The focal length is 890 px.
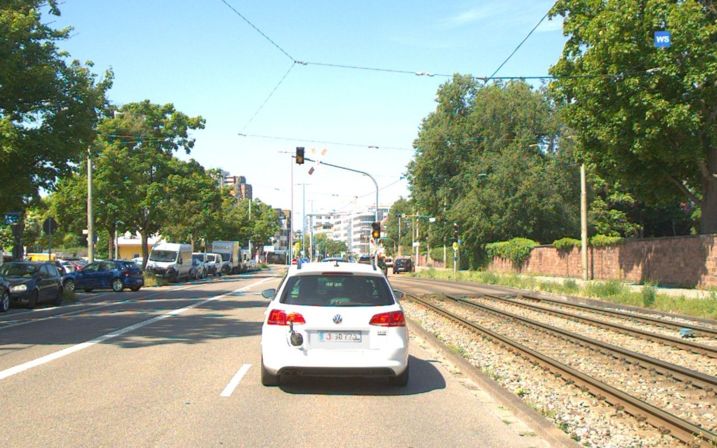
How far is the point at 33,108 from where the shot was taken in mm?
34329

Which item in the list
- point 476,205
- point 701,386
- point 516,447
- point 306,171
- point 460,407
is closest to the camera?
point 516,447

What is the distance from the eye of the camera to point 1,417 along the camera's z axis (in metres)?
8.37

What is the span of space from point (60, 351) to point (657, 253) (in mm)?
31088

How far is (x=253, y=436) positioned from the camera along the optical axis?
24.8 feet

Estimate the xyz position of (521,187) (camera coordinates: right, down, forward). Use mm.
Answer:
(14338, -3028, 78572)

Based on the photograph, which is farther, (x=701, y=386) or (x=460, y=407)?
(x=701, y=386)

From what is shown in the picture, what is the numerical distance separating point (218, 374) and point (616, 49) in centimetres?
2444

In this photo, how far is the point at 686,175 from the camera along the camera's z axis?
37.9 metres

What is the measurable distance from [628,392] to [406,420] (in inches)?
104

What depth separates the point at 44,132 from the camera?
37391 mm

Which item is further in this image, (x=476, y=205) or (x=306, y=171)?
(x=476, y=205)

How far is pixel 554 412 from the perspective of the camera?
8779 millimetres

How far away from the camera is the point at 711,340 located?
16.9 meters

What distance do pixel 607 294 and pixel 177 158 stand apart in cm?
3880

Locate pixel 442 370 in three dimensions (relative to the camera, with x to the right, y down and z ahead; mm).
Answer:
(1162, 1929, 12272)

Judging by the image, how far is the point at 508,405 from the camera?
9.31m

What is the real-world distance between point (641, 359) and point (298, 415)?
6.82m

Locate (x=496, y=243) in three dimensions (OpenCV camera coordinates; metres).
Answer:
(11.67, 1.58, 75.72)

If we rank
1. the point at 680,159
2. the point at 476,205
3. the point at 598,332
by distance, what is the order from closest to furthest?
the point at 598,332 → the point at 680,159 → the point at 476,205

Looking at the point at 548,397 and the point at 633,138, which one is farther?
the point at 633,138

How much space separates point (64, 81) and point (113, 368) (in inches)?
872

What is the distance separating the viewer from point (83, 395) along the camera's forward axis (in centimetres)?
967
